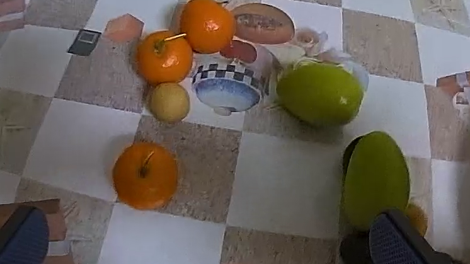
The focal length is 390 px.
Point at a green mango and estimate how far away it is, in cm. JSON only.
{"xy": [377, 179], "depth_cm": 18.0}
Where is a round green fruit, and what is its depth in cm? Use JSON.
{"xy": [319, 92], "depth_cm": 22.5}
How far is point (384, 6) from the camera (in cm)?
30.2
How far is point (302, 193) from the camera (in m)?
0.223
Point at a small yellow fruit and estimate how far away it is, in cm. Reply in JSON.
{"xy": [169, 101], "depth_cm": 23.6}
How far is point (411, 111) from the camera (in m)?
0.250
